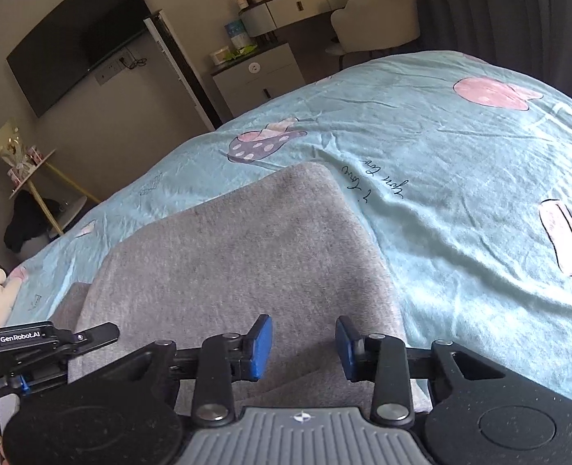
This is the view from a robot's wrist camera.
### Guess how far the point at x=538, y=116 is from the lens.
Its depth is about 27.3 centimeters.

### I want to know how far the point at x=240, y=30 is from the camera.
Somewhere near 141.6 centimeters.

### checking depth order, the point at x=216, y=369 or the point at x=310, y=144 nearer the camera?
The point at x=216, y=369, by the look of it.

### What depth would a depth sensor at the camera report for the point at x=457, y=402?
Its depth is about 5.2 centimeters.

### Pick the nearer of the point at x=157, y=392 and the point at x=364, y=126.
The point at x=157, y=392 is closer to the camera.

